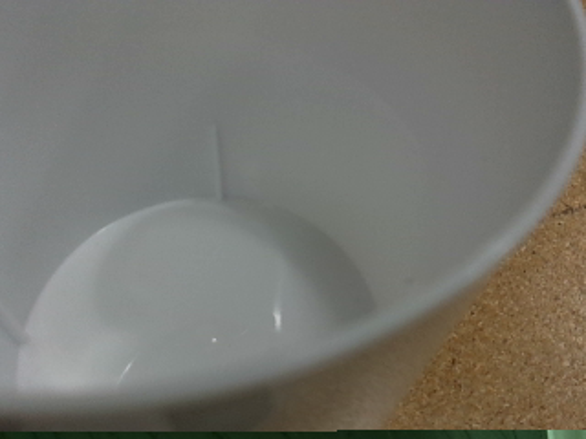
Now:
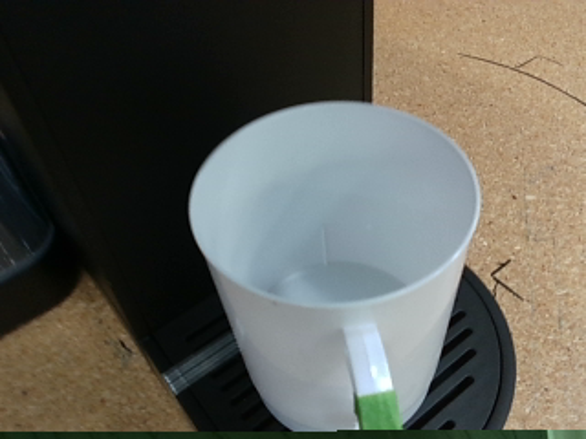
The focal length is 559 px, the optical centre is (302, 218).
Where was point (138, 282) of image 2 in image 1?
out of view
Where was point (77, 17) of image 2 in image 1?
out of view
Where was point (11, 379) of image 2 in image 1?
out of view
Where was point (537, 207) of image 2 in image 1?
out of view
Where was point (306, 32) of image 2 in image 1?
out of view
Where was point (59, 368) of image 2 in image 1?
out of view
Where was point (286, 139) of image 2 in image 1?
out of view
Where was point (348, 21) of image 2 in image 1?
out of view
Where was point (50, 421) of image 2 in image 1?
out of view
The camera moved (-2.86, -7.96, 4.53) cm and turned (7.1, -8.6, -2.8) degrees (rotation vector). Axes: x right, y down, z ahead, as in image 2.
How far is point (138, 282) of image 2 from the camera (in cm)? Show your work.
Same point in image 1: out of view, so can't triangulate
Depth ≈ 19.3 cm
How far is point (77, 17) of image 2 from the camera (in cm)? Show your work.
Same point in image 1: out of view, so can't triangulate
Depth ≈ 13.3 cm
